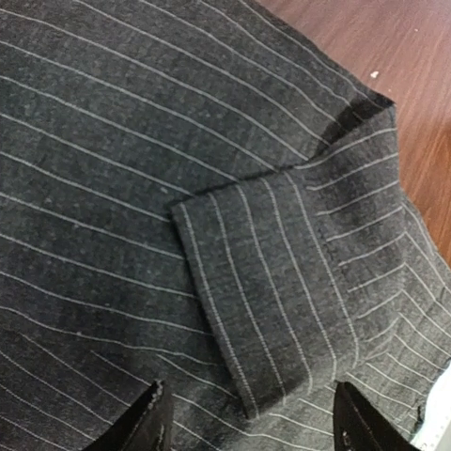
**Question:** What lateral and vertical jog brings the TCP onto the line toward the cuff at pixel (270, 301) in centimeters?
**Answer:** Needs 0.6 centimetres to the right and 1.8 centimetres up to point at the cuff at pixel (270, 301).

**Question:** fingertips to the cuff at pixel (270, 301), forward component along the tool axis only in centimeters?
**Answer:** Looks like 3.0 centimetres.

